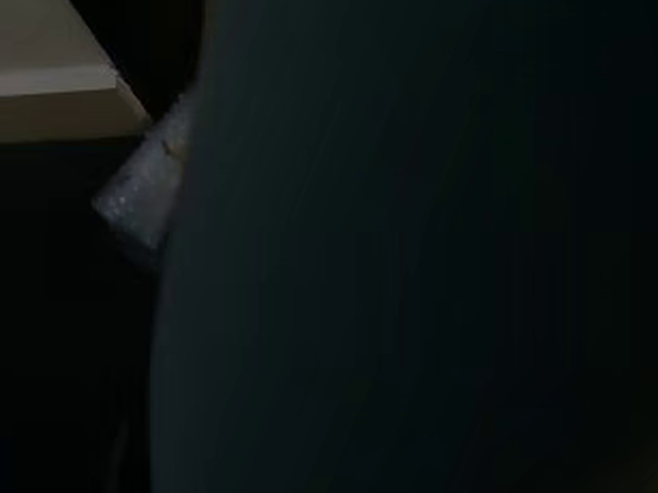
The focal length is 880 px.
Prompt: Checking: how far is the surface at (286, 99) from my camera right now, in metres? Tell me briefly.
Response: About 0.06 m from the camera.

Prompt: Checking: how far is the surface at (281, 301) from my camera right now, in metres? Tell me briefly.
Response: About 0.06 m from the camera.

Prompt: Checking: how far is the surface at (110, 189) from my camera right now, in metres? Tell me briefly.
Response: About 0.70 m from the camera.

